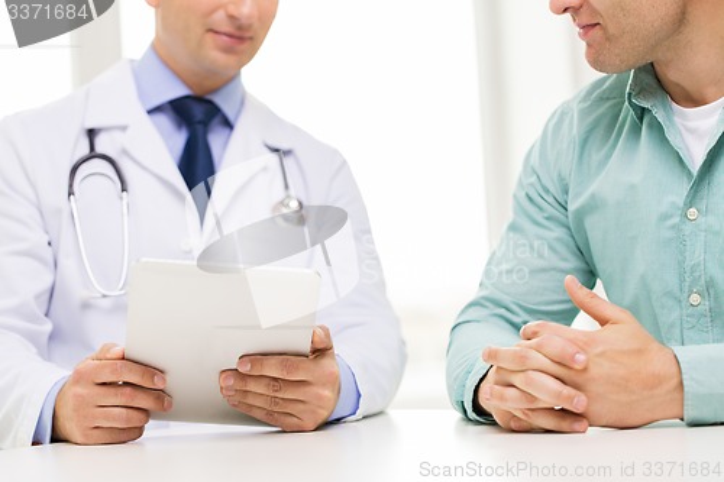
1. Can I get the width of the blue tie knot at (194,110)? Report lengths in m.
Roughly 0.04m.
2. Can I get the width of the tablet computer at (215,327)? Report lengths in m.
Around 0.18m, I'd say.
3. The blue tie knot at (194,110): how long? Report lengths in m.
Looks like 0.06m.
